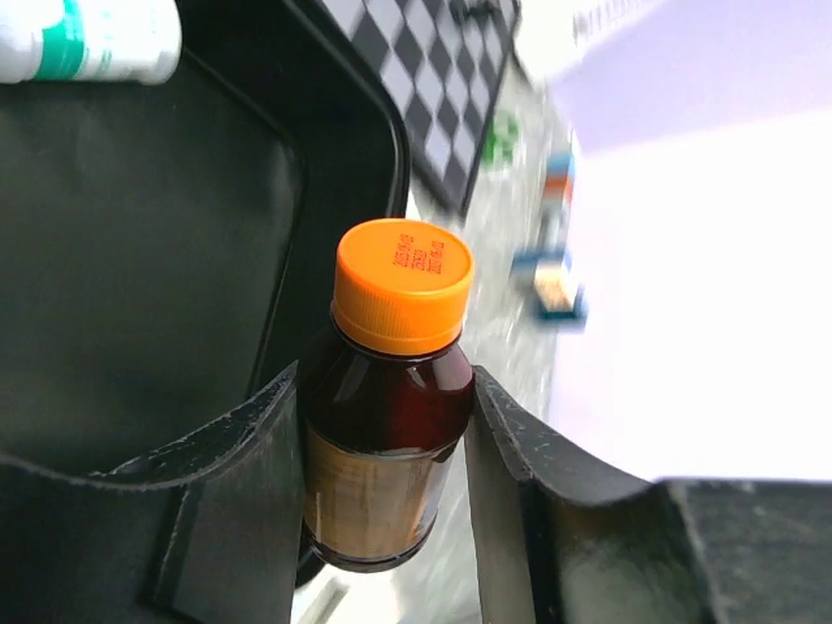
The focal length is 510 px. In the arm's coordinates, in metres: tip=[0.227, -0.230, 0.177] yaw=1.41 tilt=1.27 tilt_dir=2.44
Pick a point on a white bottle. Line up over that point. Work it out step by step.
White bottle: pixel (53, 39)
Where the gripper would land: (112, 364)
Gap right in the image: about -0.049 m
Gap up in the image: about 0.113 m
Image right, in the arm's axes = (cos(yaw), sin(yaw)) = (cos(1.41), sin(1.41)) = (0.160, 0.987)
Image up, in the arm's axes = (-sin(yaw), cos(yaw)) = (-0.987, 0.160)
Move = gap right * image right + gap up * image up = -0.049 * (0.160, 0.987) + 0.113 * (-0.987, 0.160) = (-0.119, -0.030) m
Goal = tip + move = (0.227, -0.230) + (-0.119, -0.030) = (0.108, -0.260) m
Length of the move = sqrt((-0.119)^2 + (-0.030)^2) = 0.123 m
Already lined up (within 0.02 m)? 0.123 >= 0.02, so no
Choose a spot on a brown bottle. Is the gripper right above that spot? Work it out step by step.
Brown bottle: pixel (385, 377)
Where the gripper would land: (112, 364)
Gap right in the image: about -0.039 m, after correcting for the viewing angle (in raw pixels, the point is right of the landing spot)
Gap up in the image: about 0.001 m
Image right, in the arm's axes = (cos(yaw), sin(yaw)) = (cos(1.41), sin(1.41)) = (0.160, 0.987)
Image up, in the arm's axes = (-sin(yaw), cos(yaw)) = (-0.987, 0.160)
Move = gap right * image right + gap up * image up = -0.039 * (0.160, 0.987) + 0.001 * (-0.987, 0.160) = (-0.007, -0.038) m
Goal = tip + move = (0.227, -0.230) + (-0.007, -0.038) = (0.220, -0.268) m
Length of the move = sqrt((-0.007)^2 + (-0.038)^2) = 0.039 m
Lined up (within 0.02 m)? 0.039 >= 0.02, so no
